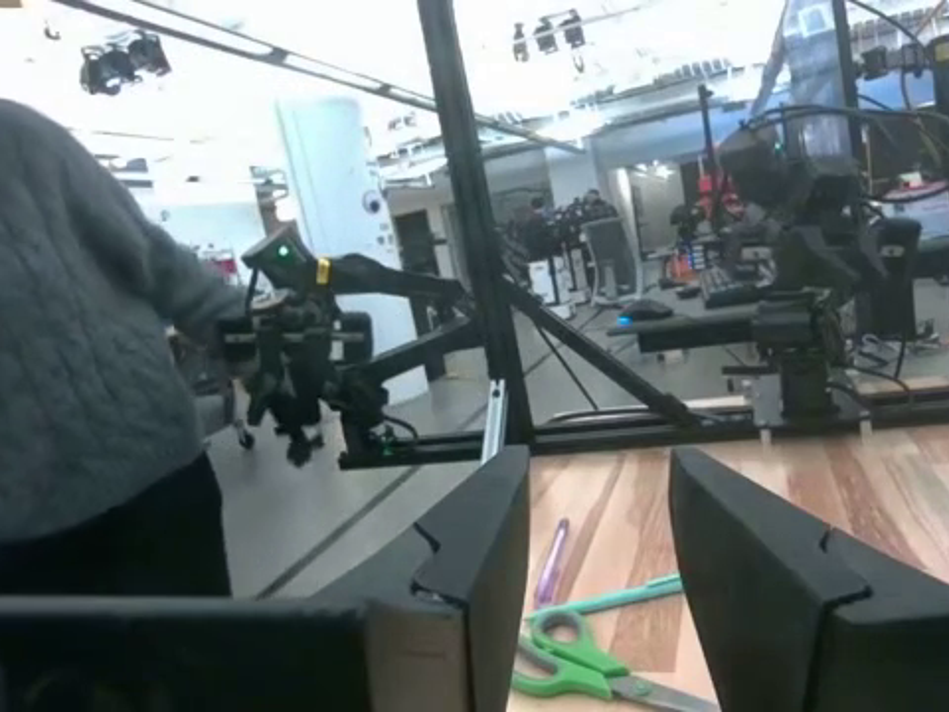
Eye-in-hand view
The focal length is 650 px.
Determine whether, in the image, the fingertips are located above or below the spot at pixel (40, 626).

above

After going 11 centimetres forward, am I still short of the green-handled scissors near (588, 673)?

yes

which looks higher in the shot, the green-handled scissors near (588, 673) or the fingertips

the fingertips

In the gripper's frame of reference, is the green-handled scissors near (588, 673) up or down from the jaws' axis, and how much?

down 27.6 centimetres

